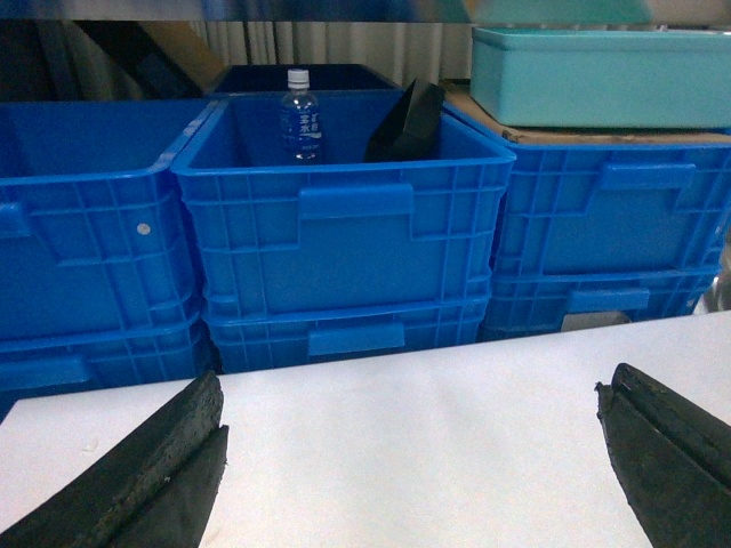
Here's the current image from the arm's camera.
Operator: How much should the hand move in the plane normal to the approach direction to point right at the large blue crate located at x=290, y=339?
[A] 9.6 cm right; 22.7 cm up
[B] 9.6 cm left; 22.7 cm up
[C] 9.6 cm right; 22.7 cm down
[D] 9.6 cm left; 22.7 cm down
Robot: D
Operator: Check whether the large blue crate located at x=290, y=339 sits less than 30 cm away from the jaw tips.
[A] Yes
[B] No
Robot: B
